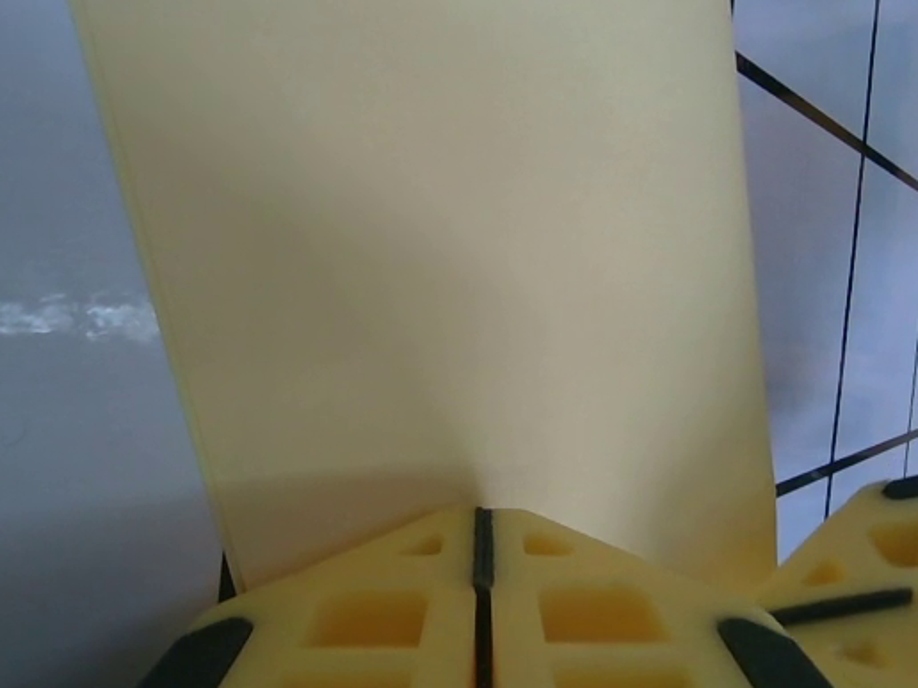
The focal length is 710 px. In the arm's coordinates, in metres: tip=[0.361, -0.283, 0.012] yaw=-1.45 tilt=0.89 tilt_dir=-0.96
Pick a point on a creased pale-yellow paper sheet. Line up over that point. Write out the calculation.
Creased pale-yellow paper sheet: pixel (427, 139)
Going straight down, the gripper lands at: (454, 529)
Error right in the picture ≈ -0.006 m
Error up in the picture ≈ 0.053 m
Picture right, in the arm's axes = (cos(yaw), sin(yaw)) = (cos(-1.45), sin(-1.45)) = (0.121, -0.993)
Picture up, in the arm's axes = (-sin(yaw), cos(yaw)) = (0.993, 0.121)
Move = error right * picture right + error up * picture up = -0.006 * (0.121, -0.993) + 0.053 * (0.993, 0.121) = (0.052, 0.012) m
New position = tip + move = (0.361, -0.283) + (0.052, 0.012) = (0.413, -0.271) m
Length of the move = sqrt(0.052^2 + 0.012^2) = 0.053 m
Lined up already (within 0.02 m)? 0.053 >= 0.02, so no
